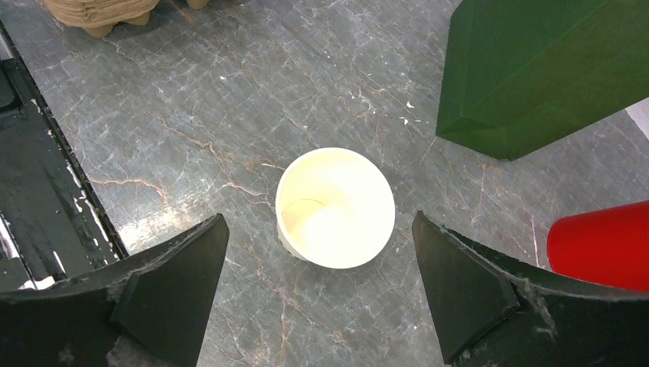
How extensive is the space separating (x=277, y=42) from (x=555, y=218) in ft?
1.369

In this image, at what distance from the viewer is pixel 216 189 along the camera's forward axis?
32.8 cm

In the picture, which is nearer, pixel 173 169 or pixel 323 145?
pixel 173 169

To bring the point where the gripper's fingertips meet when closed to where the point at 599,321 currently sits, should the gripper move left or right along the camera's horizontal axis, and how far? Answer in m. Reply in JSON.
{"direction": "right", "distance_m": 0.044}

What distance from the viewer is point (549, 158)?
0.454m

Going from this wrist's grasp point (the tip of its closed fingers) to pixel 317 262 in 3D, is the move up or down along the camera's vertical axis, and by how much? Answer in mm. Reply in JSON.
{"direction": "down", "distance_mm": 36}

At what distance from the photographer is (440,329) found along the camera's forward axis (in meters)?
0.118

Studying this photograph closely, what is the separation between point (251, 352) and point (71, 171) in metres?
0.232

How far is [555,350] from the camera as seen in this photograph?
0.061 metres

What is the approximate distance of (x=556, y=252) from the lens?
39.7cm

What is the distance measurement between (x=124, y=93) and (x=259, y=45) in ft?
0.513

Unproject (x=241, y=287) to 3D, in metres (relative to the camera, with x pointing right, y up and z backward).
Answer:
(-0.076, -0.096, -0.308)

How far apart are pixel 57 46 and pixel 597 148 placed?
2.283 ft

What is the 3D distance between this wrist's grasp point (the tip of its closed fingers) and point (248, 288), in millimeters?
191

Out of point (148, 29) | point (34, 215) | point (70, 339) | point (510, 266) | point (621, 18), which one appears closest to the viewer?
point (70, 339)

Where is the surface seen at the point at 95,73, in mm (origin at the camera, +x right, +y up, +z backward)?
(-230, 113, -331)

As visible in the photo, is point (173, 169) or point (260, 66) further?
point (260, 66)

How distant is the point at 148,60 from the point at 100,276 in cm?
33.6

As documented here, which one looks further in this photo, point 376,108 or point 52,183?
point 376,108

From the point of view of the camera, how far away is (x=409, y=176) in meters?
0.388

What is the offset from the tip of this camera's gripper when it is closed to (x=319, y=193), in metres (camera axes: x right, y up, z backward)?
(-0.002, 0.009, -0.173)

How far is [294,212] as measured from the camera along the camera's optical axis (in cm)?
33.4

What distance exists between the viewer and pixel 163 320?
0.296ft

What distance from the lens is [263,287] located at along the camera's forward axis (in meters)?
0.313

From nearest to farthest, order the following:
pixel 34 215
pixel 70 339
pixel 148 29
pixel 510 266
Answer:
1. pixel 70 339
2. pixel 510 266
3. pixel 34 215
4. pixel 148 29

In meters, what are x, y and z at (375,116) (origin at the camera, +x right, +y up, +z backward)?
(0.064, 0.082, -0.401)

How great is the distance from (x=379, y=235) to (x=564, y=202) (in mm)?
341
